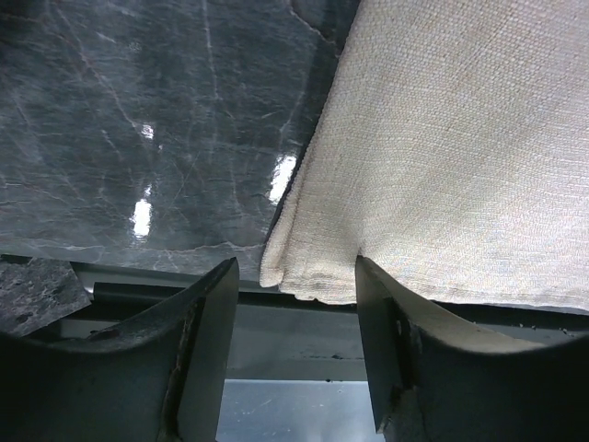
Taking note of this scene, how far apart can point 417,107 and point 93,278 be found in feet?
0.53

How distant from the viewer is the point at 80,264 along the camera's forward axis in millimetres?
164

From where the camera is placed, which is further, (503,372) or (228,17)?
(228,17)

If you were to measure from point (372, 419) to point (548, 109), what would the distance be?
439 mm

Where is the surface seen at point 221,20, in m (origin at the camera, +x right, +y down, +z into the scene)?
(-0.019, -0.048, 0.085)

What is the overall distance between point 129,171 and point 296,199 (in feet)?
0.19

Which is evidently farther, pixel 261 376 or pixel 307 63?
pixel 261 376

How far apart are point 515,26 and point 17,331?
0.730ft

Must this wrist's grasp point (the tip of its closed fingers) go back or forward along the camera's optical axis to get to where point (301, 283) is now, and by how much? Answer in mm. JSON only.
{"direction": "forward", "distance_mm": 20}

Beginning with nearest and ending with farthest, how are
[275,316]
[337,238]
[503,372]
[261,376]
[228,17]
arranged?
[503,372]
[228,17]
[337,238]
[275,316]
[261,376]

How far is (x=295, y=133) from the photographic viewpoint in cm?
11.2

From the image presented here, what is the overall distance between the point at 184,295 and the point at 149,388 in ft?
0.15

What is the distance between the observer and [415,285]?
182 mm

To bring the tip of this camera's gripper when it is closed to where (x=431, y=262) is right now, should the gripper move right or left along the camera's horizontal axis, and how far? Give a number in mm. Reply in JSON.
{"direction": "right", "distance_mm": 63}

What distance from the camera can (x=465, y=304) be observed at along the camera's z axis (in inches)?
8.93

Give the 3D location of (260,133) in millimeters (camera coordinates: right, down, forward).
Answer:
(-12, -27, 111)

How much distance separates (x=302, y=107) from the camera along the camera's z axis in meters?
0.10

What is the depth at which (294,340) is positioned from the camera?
0.760 ft

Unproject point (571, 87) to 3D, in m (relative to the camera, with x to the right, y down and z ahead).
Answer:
(0.081, -0.040, 0.105)

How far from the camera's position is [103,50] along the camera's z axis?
0.09 meters

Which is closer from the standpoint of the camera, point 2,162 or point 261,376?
point 2,162

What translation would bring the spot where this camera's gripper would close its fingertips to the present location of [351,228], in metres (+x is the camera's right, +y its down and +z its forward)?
(0.022, -0.016, -0.004)

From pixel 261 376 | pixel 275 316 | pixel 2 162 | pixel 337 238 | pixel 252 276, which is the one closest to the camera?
pixel 2 162

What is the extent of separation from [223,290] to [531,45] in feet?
0.37

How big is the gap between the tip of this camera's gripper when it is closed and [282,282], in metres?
0.02

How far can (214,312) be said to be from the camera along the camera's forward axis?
0.342ft

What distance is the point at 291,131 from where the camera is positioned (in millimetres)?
111
